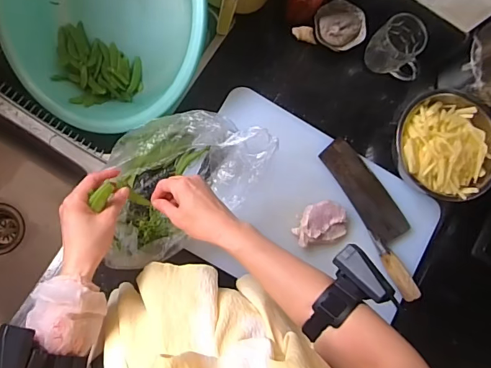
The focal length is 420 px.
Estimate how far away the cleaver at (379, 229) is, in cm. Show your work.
Opposite edges: (331, 142), (420, 296)
Real size ≈ 30.9 cm
Apparent size = √((420 − 331)² + (296 − 142)²) = 178 px
Distance from the camera = focal length × real size ÷ apparent size = 420 × 30.9 ÷ 178 = 72.9 cm
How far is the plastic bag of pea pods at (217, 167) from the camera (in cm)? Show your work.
Opposite edges: (104, 263), (277, 139)
Real size ≈ 32.7 cm
Apparent size = √((277 − 104)² + (263 − 139)²) = 213 px
Distance from the camera = focal length × real size ÷ apparent size = 420 × 32.7 ÷ 213 = 64.5 cm
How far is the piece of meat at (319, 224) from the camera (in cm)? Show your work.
Opposite edges: (291, 229), (347, 229)
Real size ≈ 9.4 cm
Apparent size = 347 − 291 = 56 px
Distance from the camera = focal length × real size ÷ apparent size = 420 × 9.4 ÷ 56 = 70.5 cm
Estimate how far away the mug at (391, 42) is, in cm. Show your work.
Opposite edges: (407, 12), (387, 73)
Real size ≈ 11.3 cm
Apparent size = √((407 − 387)² + (73 − 12)²) = 64 px
Distance from the camera = focal length × real size ÷ apparent size = 420 × 11.3 ÷ 64 = 74.2 cm
